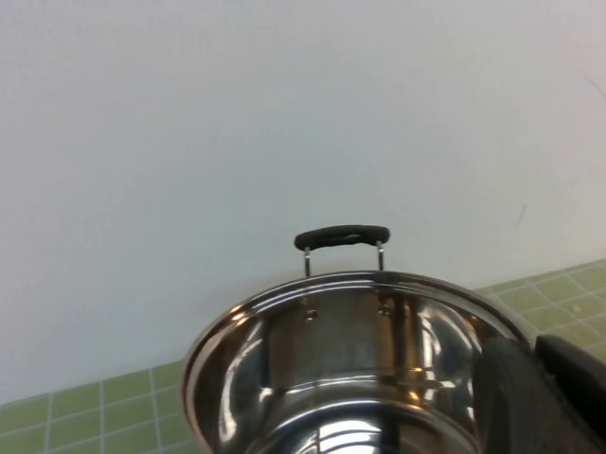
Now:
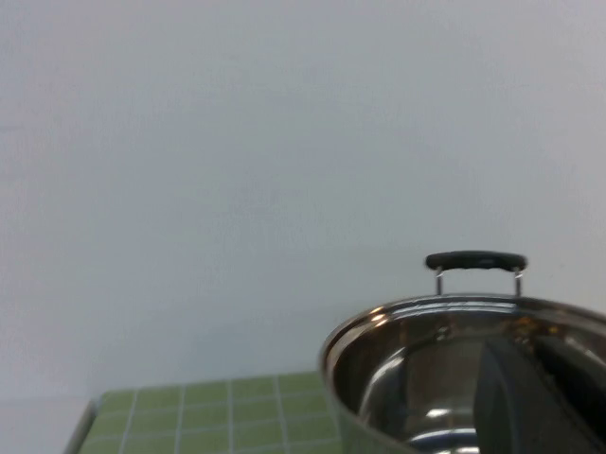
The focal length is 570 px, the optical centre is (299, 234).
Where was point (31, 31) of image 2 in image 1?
out of view
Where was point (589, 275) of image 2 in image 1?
[445, 225]
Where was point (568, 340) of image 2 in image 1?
[423, 308]
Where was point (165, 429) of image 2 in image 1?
[31, 451]
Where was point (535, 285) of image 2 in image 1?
[397, 241]
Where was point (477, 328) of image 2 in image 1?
[340, 306]
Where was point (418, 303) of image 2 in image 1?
[281, 290]
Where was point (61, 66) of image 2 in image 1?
out of view
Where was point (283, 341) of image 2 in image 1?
[152, 335]
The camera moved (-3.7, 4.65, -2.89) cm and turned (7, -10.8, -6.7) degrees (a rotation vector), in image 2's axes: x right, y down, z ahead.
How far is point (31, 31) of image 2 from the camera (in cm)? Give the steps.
Match in image 1: out of view, so can't triangulate
Depth by eye ~ 50.1 cm
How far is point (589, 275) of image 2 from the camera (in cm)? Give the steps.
Match in image 1: (445, 225)
Lens distortion: small
Without the rotation = (445, 225) rotated by (-7, 10.8, 6.7) degrees = (564, 322)
Shift in y = 322 - 275 = 47 px
Pixels from centre = 322 - 234 = 88 px
Depth = (focal length * move down - pixels from centre * move ahead) / shift = (570 * 4.65 - 88 * (-2.89)) / 47 = (2650.5 - (-254.32)) / 47 = 2904.82 / 47 = 61.8 cm
